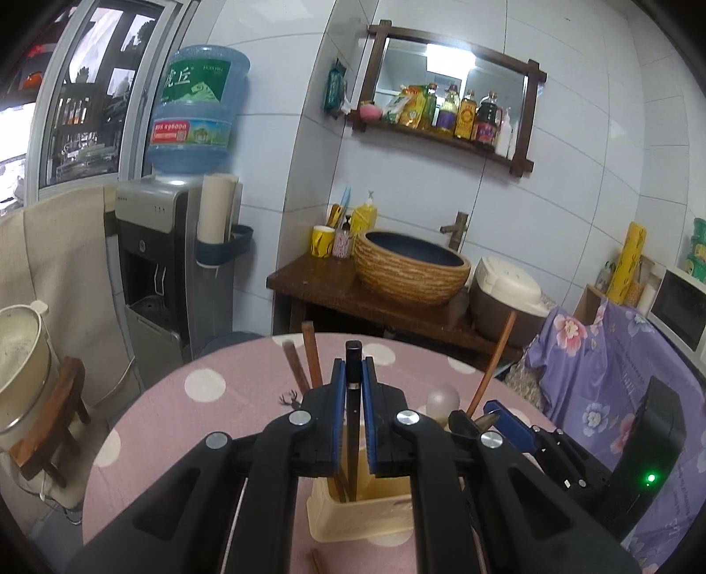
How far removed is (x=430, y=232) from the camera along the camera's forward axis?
106.8 centimetres

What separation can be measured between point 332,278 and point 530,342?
2.149 ft

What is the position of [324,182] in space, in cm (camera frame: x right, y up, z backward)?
(-11.6, 44.9, -99.3)

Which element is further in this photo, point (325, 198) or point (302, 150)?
point (325, 198)

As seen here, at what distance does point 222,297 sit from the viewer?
84.9 centimetres

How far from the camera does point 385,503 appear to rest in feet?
0.463

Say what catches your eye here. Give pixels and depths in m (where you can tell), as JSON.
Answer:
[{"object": "water dispenser", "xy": [176, 247]}, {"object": "purple floral cloth", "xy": [595, 367]}, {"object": "cream utensil basket", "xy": [353, 519], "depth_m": 0.156}, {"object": "black chopstick", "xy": [353, 424]}, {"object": "woven basin", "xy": [410, 274], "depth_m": 0.709}]

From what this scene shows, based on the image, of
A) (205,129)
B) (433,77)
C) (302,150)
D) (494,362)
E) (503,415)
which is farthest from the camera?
(433,77)

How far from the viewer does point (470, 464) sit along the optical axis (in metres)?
0.062

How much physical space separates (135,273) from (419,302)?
0.906 meters

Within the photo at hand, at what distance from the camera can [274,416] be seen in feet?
1.162

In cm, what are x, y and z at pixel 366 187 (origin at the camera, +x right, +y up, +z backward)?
(5.3, 45.5, -105.9)

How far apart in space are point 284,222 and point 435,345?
1.928 ft

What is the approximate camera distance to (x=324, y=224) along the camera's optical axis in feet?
3.731

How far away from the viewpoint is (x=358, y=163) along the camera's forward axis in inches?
40.47

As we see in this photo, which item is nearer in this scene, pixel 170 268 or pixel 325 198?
pixel 170 268

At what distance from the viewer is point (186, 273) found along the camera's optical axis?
62.7 centimetres

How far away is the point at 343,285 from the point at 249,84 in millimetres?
740
